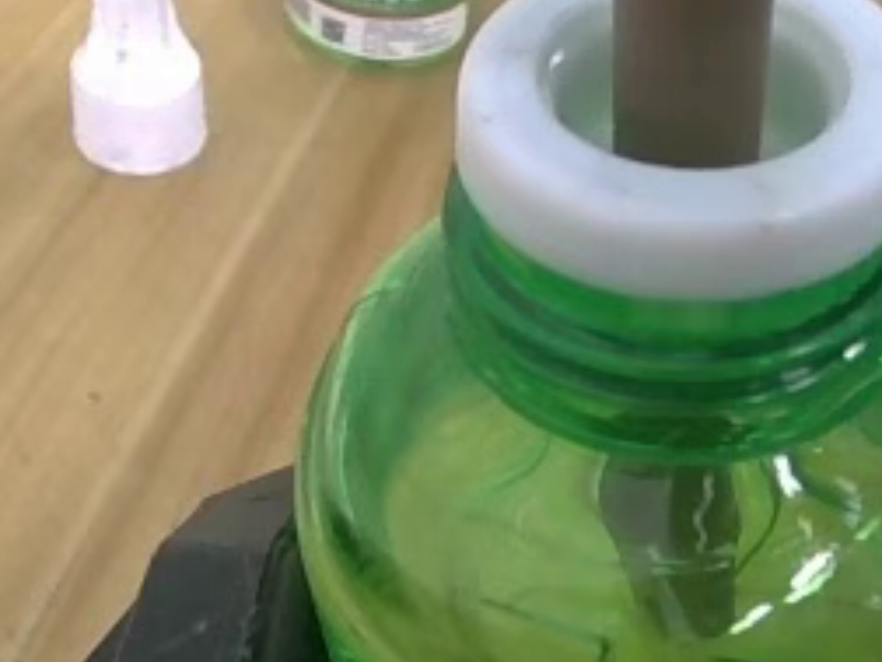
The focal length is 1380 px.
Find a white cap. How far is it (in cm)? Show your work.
Position in the image: (134, 71)
Opposite edges: (71, 64), (201, 64)
Apparent span = 201 - 71 = 130 px
True span ≈ 2.3 cm
Distance from the camera = focal length * true span / apparent span = 1380 * 2.3 / 130 = 24.4 cm
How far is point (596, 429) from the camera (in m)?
0.07
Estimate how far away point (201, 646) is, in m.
0.07
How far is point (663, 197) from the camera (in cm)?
6.0
